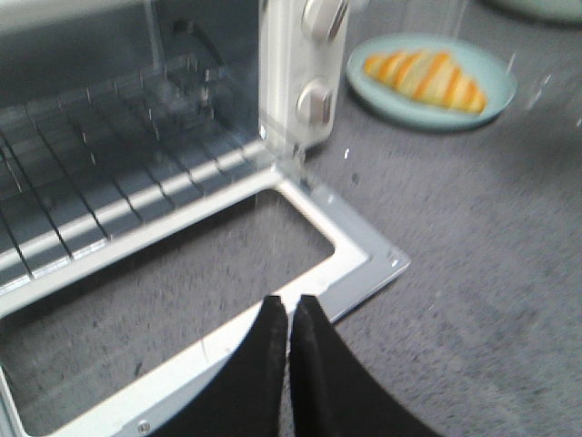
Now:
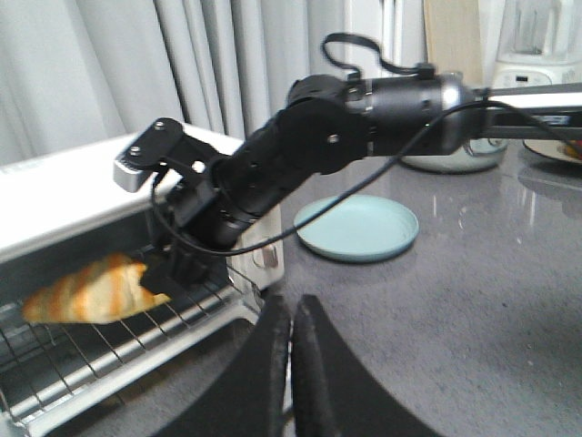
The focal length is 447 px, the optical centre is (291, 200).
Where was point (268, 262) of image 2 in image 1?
[316, 116]
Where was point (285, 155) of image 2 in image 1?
moved
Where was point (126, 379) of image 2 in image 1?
[115, 253]
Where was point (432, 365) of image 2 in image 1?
[521, 282]
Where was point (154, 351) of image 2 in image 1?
[154, 220]
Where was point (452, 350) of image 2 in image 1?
[548, 265]
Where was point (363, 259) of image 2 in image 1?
[432, 127]
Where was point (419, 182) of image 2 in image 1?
[507, 32]
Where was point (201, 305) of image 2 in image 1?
[220, 164]
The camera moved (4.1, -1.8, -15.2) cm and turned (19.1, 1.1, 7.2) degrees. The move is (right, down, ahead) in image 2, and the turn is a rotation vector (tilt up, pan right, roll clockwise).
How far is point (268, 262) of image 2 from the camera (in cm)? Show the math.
In image 1: (316, 116)
Lens distortion: small
Without the rotation = (316, 116) rotated by (-19.1, -1.1, -7.2) degrees = (306, 264)
Shift in x = 306 - 268 = 38 px
Pixels from centre = 306 - 291 = 15 px
Depth = (focal length · move right - pixels from centre · move ahead) / shift = (447 · 4.1 - 15 · (-15.2)) / 38 = (1832.7 - (-228)) / 38 = 2060.7 / 38 = 54.2 cm
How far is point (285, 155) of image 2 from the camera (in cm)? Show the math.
In image 1: it moved, so can't triangulate
Depth by eye ≈ 30.8 cm
